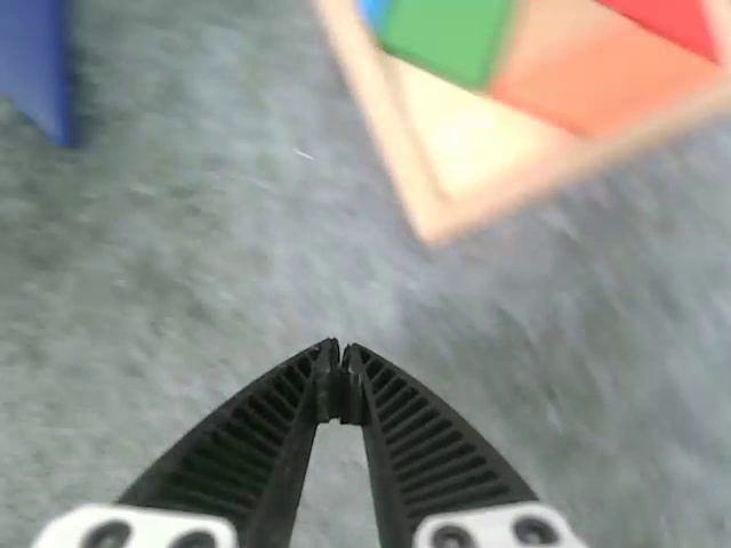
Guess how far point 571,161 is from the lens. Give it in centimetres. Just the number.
17.6
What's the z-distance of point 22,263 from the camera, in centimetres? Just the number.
16.4
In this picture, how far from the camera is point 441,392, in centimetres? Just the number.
18.4
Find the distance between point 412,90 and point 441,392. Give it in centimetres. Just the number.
10.3
